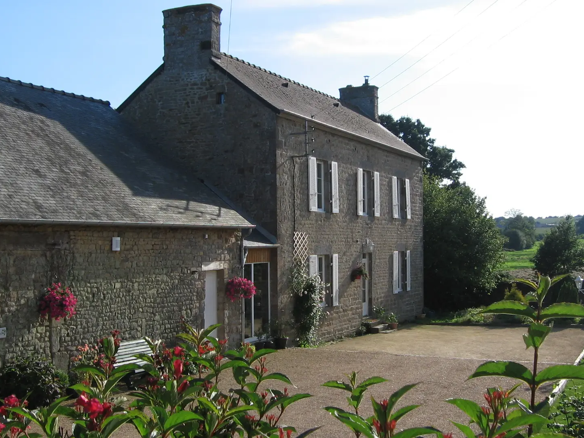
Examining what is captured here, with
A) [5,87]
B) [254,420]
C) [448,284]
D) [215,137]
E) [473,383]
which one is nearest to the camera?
[254,420]

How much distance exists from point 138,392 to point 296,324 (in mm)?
12132

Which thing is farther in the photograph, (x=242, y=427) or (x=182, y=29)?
(x=182, y=29)

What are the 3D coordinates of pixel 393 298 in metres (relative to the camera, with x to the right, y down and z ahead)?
(3.19, 2.51, 20.56)

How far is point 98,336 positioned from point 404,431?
9014 mm

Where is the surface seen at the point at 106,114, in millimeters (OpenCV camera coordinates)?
(-4387, -2462, 15605)

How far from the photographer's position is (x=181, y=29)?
16.2 metres

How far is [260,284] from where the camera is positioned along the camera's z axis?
589 inches

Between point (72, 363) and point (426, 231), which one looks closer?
point (72, 363)

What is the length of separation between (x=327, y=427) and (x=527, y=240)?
61.3 meters

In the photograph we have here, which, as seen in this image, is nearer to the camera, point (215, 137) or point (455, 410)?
point (455, 410)

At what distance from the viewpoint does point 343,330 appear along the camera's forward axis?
17.5 m

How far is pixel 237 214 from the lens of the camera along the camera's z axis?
45.9ft

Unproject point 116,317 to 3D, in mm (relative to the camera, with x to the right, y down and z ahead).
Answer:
(-2912, 1641, 10953)

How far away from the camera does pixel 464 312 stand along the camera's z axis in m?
23.5

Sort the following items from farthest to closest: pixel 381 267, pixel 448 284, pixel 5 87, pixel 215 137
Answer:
1. pixel 448 284
2. pixel 381 267
3. pixel 215 137
4. pixel 5 87

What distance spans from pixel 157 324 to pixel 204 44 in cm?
738

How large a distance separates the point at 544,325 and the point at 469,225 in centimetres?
2178

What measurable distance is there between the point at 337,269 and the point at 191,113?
5.50 meters

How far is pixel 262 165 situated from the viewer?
15.0m

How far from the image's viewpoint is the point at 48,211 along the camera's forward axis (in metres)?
9.80

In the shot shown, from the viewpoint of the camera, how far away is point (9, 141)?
11.2 meters

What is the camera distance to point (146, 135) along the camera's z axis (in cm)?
1637
